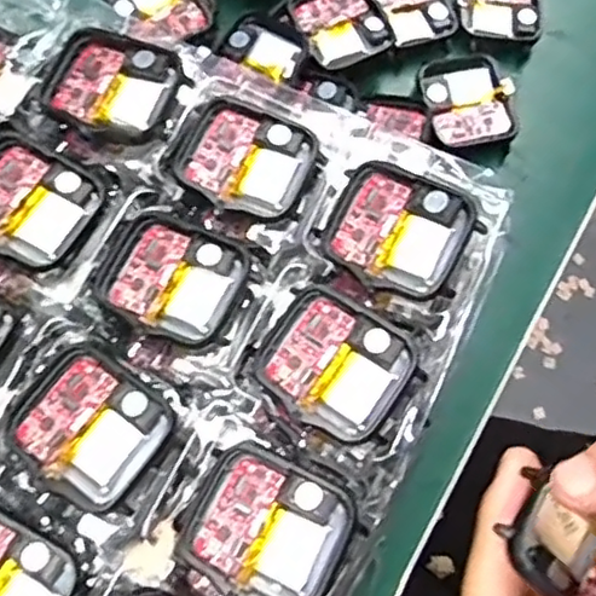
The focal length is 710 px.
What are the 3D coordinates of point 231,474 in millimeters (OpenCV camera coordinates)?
(-19, 51, 208)

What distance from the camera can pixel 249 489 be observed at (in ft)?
0.676

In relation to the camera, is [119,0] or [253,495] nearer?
[253,495]

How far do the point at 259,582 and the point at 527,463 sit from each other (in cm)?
8.4

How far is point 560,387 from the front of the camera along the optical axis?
1.017 m

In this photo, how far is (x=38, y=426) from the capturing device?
207mm

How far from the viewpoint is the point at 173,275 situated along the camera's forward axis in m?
0.227

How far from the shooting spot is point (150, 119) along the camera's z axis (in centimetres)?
23.7

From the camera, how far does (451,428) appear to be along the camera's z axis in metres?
0.271

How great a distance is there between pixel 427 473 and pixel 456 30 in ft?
0.618

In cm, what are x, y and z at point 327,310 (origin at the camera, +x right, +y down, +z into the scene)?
(0.9, 0.4, 22.1)

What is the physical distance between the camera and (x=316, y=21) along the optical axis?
302 mm

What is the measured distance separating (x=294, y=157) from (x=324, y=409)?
8.5 centimetres

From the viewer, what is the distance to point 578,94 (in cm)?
32.1

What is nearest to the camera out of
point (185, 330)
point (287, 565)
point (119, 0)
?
point (287, 565)

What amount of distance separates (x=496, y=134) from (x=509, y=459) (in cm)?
14.6

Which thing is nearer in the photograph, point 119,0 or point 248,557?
point 248,557

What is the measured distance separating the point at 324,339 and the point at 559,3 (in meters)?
0.218

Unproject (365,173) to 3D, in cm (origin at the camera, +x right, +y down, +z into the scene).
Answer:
(2.2, -4.1, 23.2)

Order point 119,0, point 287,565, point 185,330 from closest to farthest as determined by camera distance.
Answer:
1. point 287,565
2. point 185,330
3. point 119,0

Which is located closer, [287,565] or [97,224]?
[287,565]

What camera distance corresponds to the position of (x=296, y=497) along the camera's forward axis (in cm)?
20.2
